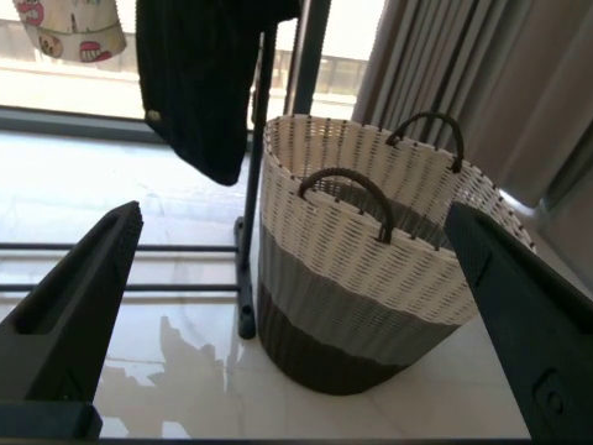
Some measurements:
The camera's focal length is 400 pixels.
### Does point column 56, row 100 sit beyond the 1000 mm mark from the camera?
Yep

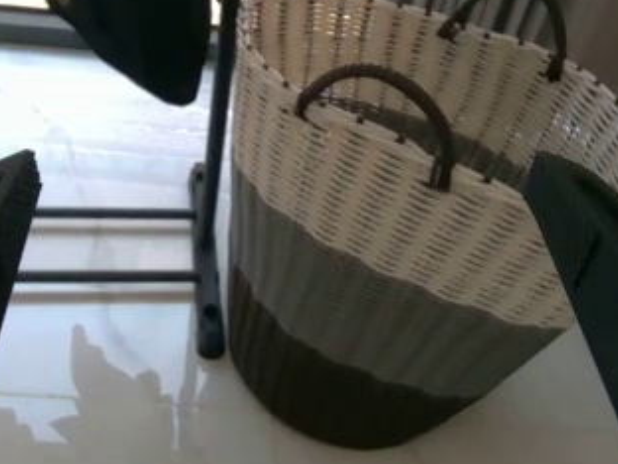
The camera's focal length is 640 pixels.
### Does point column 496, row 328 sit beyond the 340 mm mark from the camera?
Yep

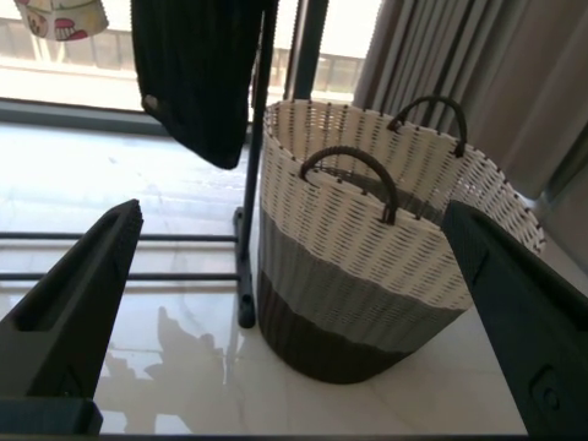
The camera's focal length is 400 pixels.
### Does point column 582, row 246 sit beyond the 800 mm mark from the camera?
Yep

